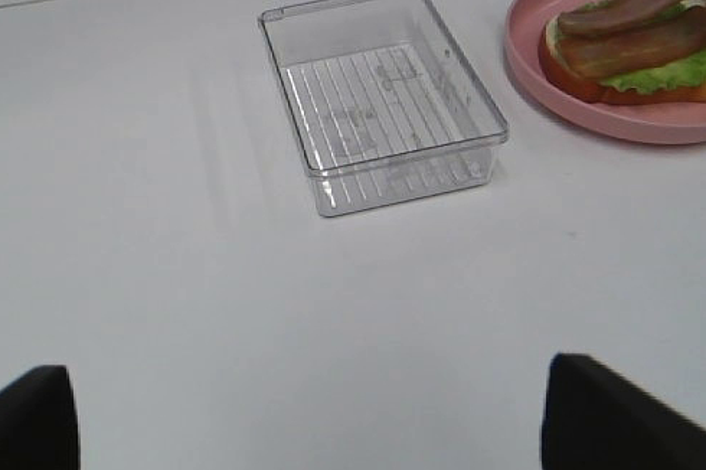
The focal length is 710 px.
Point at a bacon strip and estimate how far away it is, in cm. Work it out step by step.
Pixel: (651, 45)
Edges: (642, 27), (652, 67)
Apparent size = √((652 − 642)² + (67 − 27)²) = 41 px
Real size ≈ 3.2 cm
Distance from the camera = focal length × real size / apparent size = 710 × 3.2 / 41 = 55.4 cm
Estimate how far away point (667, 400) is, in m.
0.379
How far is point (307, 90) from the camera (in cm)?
56.9
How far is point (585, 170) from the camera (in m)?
0.493
